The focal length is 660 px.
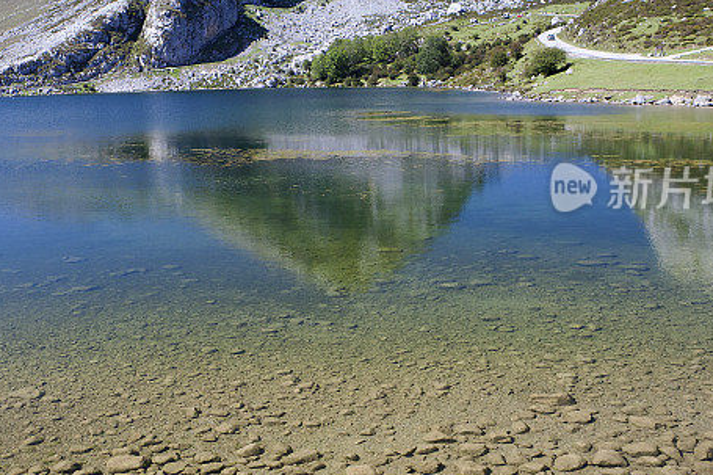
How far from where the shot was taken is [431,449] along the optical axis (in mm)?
9156

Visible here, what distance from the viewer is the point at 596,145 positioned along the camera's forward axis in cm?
4250

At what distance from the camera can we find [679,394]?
35.8ft

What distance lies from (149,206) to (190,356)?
50.7 ft

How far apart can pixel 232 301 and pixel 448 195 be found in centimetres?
1476

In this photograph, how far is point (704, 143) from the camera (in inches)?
1634

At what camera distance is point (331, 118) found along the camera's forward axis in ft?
229

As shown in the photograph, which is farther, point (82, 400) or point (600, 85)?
point (600, 85)

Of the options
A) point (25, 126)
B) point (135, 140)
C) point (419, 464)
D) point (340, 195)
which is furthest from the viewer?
point (25, 126)

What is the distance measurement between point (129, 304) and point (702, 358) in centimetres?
1131

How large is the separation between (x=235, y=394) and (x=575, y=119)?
175 ft

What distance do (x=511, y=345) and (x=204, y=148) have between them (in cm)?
3763

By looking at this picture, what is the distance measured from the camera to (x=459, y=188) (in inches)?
1148

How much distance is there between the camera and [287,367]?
11.5 m

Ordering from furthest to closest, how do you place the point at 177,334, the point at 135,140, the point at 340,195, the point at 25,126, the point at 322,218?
the point at 25,126 → the point at 135,140 → the point at 340,195 → the point at 322,218 → the point at 177,334

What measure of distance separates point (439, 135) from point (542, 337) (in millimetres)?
38315

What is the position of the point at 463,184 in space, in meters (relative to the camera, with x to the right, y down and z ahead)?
(4.67, -2.45, 30.30)

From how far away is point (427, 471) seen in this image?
8669 millimetres

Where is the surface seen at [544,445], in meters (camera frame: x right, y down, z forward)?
(2.43, 2.73, 9.34)

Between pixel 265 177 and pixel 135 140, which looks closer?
pixel 265 177

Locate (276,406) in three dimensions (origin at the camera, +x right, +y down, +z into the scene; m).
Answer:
(-1.25, 2.57, 10.17)

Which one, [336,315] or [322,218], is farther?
[322,218]

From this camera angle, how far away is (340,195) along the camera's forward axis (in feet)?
91.3
